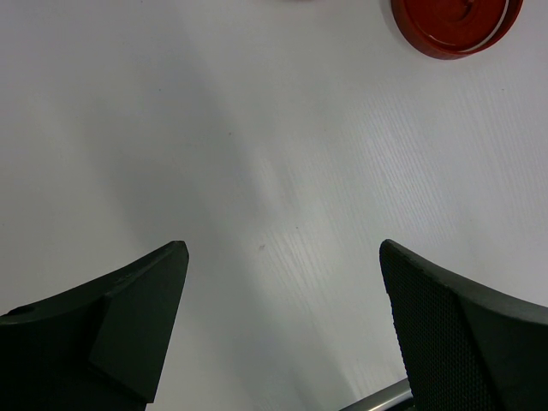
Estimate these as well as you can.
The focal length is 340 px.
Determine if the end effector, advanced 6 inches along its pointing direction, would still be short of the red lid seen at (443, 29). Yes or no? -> yes
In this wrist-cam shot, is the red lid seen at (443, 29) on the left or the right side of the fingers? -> right
